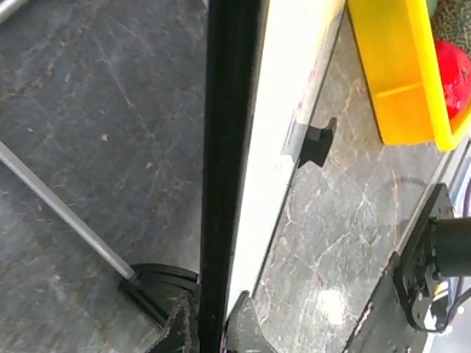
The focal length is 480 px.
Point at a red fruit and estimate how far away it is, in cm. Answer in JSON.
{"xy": [457, 71], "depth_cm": 40.1}
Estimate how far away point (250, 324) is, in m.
0.122
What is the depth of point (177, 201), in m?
0.234
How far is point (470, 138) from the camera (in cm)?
72.7
